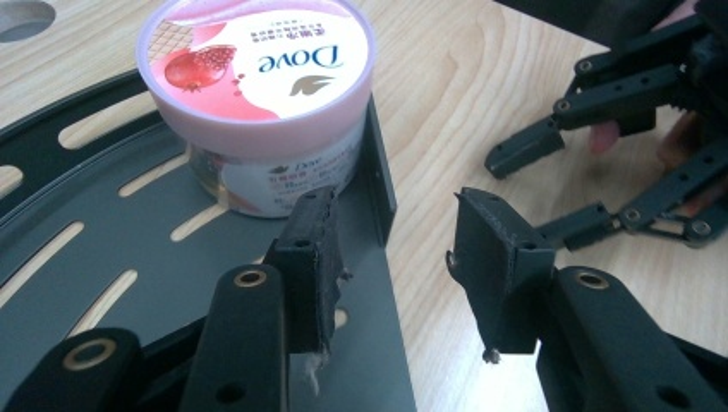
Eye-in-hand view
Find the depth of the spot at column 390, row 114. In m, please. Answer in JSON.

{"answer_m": 0.239}

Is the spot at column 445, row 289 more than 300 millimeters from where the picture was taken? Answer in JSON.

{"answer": false}

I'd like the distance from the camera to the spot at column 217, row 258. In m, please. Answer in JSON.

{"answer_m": 0.178}

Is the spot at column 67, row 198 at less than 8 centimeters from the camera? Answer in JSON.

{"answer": false}

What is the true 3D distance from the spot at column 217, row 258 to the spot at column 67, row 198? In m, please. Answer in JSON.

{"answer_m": 0.085}

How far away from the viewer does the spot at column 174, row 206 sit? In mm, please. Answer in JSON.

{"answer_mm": 190}

